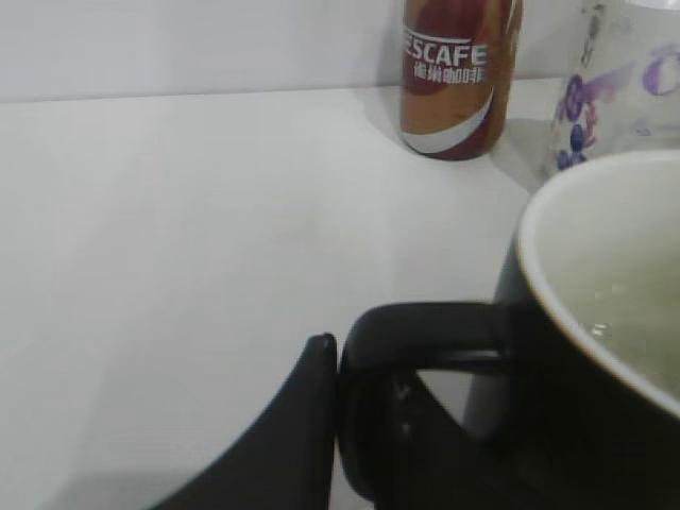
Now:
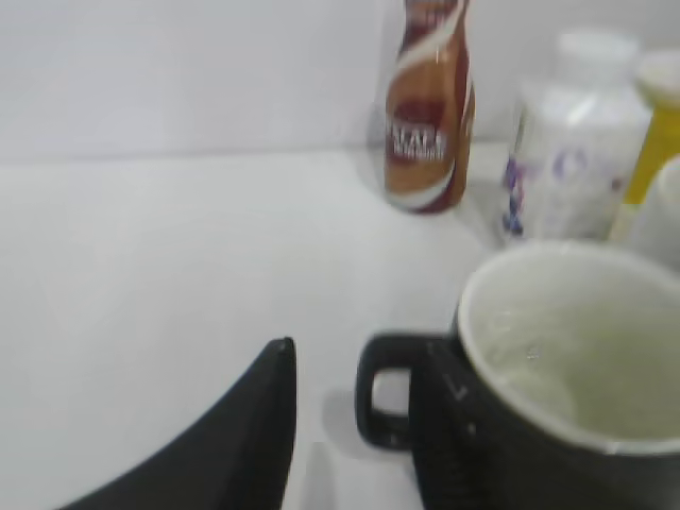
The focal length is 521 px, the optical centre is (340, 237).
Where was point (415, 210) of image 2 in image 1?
[440, 156]
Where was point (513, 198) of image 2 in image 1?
[578, 128]
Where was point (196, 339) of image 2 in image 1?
[147, 318]
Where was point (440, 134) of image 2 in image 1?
[477, 47]
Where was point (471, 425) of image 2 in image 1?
on the gripper
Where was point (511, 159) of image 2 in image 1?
[575, 78]
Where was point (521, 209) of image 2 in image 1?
[590, 142]
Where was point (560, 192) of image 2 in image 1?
[650, 115]
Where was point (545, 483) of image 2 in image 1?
on the gripper
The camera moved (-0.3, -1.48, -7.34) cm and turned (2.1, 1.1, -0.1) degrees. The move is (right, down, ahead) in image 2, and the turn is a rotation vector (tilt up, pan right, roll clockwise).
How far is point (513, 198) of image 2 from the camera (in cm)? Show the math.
Match in image 1: (578, 128)
Lens distortion: small
Without the rotation = (578, 128) rotated by (-2.1, -1.1, 0.1) degrees = (565, 149)
Parallax in x = 565 - 513 = 52 px
Pixels from centre = 565 - 340 = 225 px
Depth = (focal length * move right - pixels from centre * move ahead) / parallax = (521 * (-0.3) - 225 * (-7.34)) / 52 = (-156.3 - (-1651.5)) / 52 = 1495.2 / 52 = 28.8 cm
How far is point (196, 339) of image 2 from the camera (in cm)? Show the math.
Match in image 1: (147, 318)
Lens distortion: small
Without the rotation = (147, 318) rotated by (-2.1, -1.1, 0.1) degrees = (134, 338)
Parallax in x = 134 - 196 = -62 px
Pixels from centre = 134 - 340 = -206 px
Depth = (focal length * move right - pixels from centre * move ahead) / parallax = (521 * (-0.3) - (-206) * (-7.34)) / (-62) = (-156.3 - 1512.04) / (-62) = -1668.34 / (-62) = 26.9 cm
